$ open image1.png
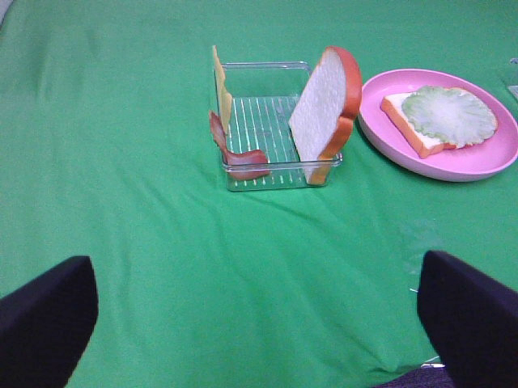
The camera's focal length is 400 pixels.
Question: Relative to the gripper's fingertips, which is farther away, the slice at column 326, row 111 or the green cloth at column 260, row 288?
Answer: The slice

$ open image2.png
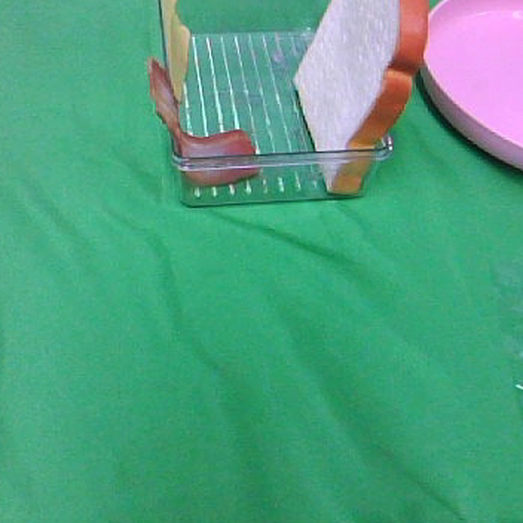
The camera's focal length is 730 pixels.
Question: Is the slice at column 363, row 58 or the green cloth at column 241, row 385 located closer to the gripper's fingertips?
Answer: The green cloth

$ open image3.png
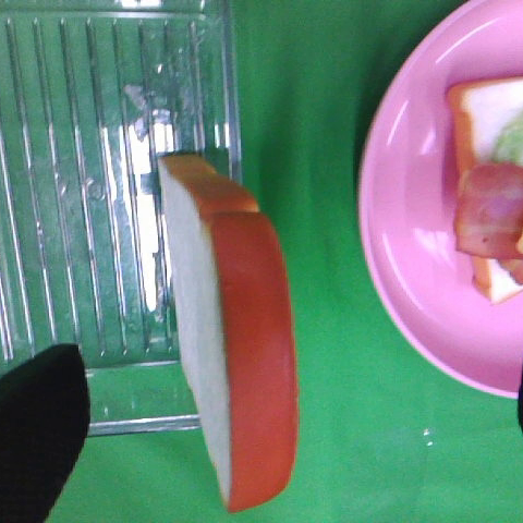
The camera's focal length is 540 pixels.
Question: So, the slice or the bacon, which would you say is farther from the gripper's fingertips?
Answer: The bacon

